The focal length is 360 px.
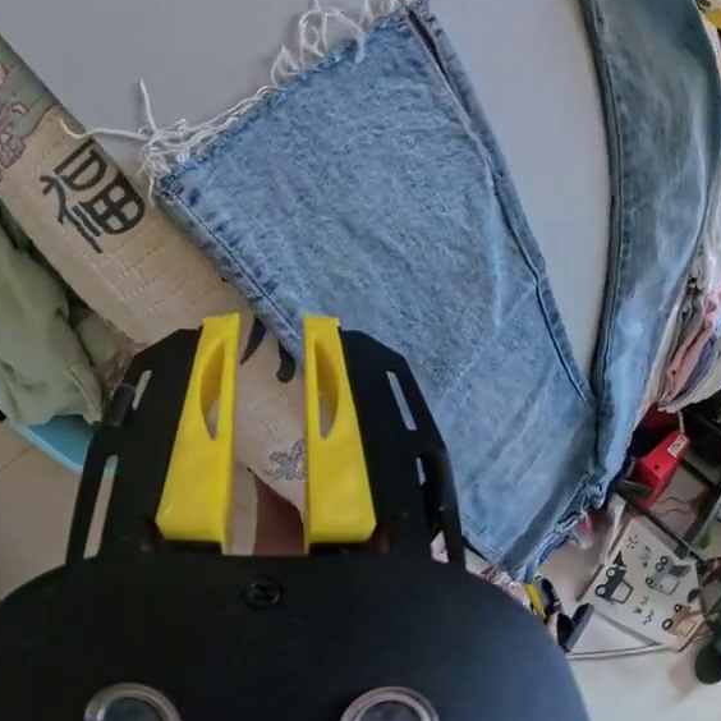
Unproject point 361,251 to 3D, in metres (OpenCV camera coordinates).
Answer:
(0.002, -0.061, 0.198)

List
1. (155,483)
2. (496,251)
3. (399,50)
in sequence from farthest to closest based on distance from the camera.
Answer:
(496,251) → (399,50) → (155,483)

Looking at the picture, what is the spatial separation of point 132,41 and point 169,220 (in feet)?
0.317

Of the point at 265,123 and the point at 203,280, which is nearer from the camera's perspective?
the point at 265,123

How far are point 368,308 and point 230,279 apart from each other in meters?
0.085

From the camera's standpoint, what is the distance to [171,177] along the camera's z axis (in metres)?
0.136

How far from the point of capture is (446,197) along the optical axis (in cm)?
20.8

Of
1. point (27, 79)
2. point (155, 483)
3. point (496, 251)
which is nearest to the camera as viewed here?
point (155, 483)

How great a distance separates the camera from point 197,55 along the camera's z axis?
0.115m

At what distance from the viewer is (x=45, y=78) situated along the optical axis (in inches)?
3.35

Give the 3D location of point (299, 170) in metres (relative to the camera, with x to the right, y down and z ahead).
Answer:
(-0.027, -0.095, 0.163)

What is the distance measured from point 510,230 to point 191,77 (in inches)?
9.30

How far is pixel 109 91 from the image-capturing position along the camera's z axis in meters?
0.105

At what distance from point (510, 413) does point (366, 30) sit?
35.6 cm

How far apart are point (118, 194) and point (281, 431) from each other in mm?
204

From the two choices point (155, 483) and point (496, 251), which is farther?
point (496, 251)

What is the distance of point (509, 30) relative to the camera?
181 mm

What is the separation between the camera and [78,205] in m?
0.137

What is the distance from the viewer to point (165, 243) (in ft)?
0.548

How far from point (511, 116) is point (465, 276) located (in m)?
0.123

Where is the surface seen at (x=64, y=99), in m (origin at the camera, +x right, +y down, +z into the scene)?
(-0.130, -0.119, 0.096)

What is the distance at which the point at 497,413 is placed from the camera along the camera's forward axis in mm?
355
